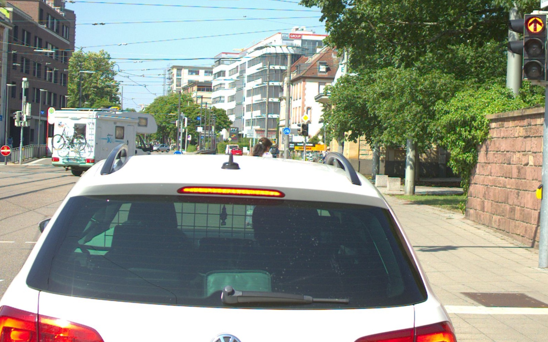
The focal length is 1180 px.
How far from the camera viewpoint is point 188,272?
3804 mm

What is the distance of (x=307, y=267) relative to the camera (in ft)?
12.6

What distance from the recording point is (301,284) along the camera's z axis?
12.1ft

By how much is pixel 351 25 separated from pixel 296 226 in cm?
2554

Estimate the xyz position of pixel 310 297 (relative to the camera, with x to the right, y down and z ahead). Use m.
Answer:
(0.11, 0.40, 3.70)

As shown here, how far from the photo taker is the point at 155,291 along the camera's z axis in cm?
360

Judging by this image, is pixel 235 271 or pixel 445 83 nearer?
pixel 235 271

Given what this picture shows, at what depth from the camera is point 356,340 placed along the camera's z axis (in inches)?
145

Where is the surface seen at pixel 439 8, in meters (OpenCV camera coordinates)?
(3.66, -3.58, 26.00)

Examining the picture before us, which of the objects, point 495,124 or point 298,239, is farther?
point 495,124

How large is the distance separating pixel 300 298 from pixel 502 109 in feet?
60.4

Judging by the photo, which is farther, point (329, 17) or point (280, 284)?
point (329, 17)

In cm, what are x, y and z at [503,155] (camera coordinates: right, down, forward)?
(407, -28, 2094)

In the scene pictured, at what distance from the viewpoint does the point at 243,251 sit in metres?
3.71

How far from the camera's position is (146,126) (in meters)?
53.1

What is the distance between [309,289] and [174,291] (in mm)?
430

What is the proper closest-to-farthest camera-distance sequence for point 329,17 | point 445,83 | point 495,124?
1. point 495,124
2. point 329,17
3. point 445,83

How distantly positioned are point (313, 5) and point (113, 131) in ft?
81.0

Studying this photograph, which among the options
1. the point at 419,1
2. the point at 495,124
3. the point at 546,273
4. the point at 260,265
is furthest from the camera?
the point at 419,1

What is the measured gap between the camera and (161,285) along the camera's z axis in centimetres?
369

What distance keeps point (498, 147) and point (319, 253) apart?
59.1 feet

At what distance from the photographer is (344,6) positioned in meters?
27.8

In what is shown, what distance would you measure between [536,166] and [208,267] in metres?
15.3
